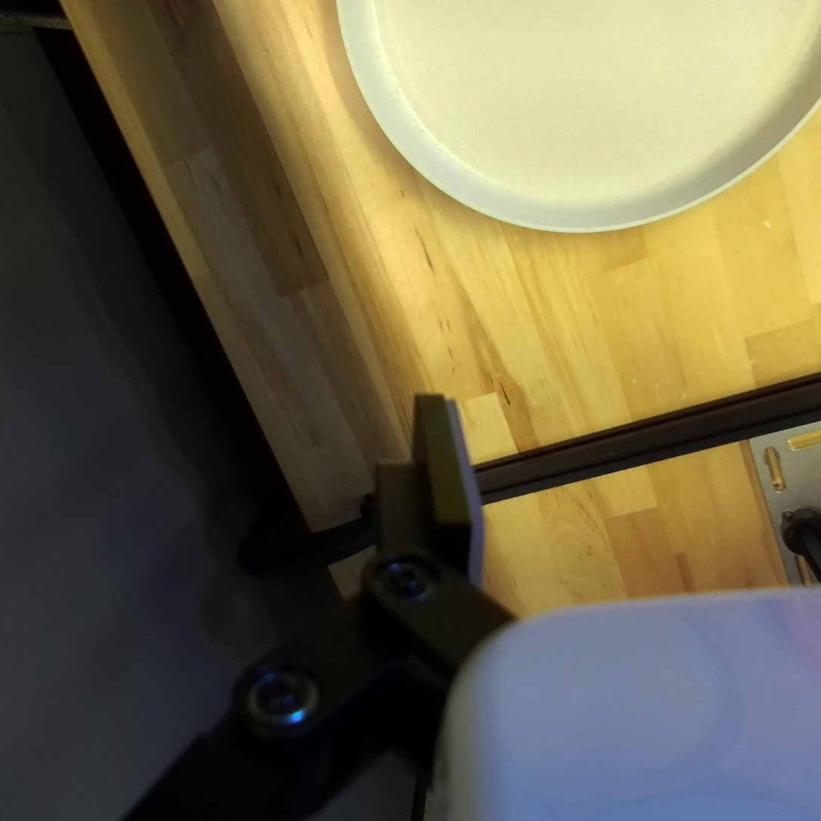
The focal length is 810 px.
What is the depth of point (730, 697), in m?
0.069
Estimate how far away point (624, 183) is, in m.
0.431
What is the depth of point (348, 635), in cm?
10.2
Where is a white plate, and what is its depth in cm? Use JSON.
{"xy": [610, 123], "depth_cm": 42.1}
